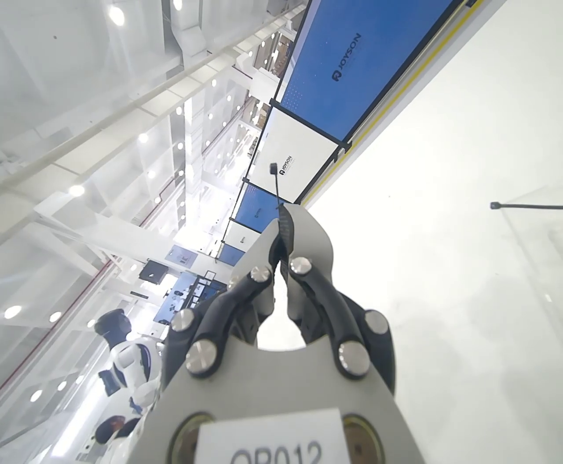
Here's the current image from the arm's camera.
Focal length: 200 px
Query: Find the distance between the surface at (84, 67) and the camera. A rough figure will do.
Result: 103 inches.
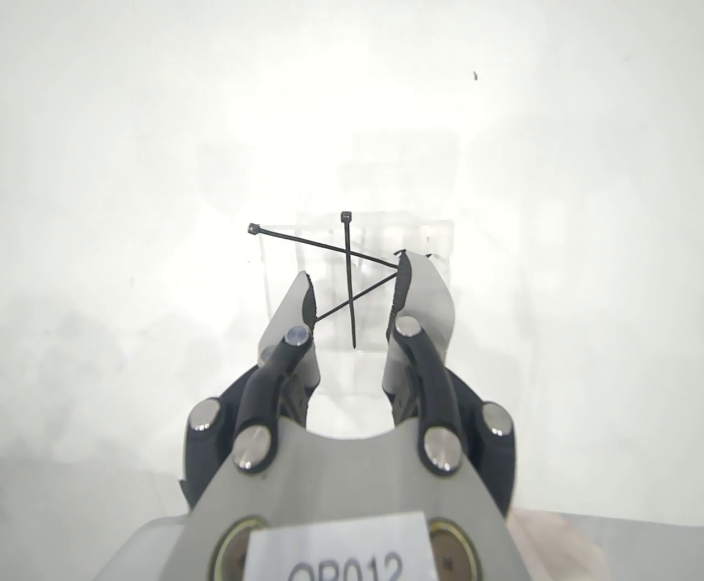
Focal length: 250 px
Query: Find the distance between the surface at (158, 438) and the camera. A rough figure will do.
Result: 8 inches.
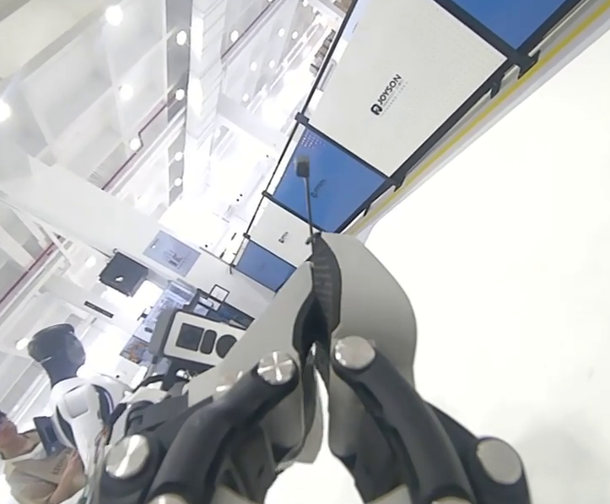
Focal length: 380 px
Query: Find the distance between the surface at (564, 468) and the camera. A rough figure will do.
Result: 7 inches.
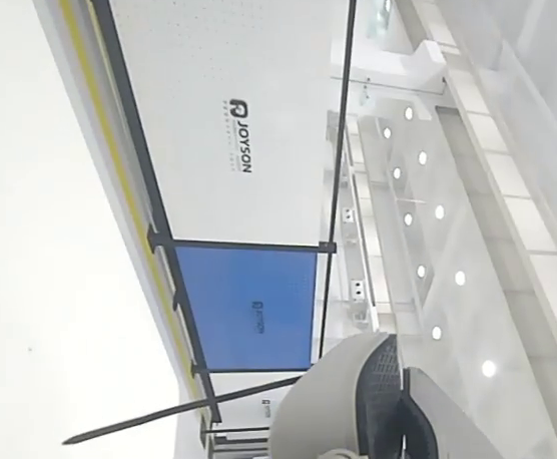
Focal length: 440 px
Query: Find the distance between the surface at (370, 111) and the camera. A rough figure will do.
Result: 242 inches.
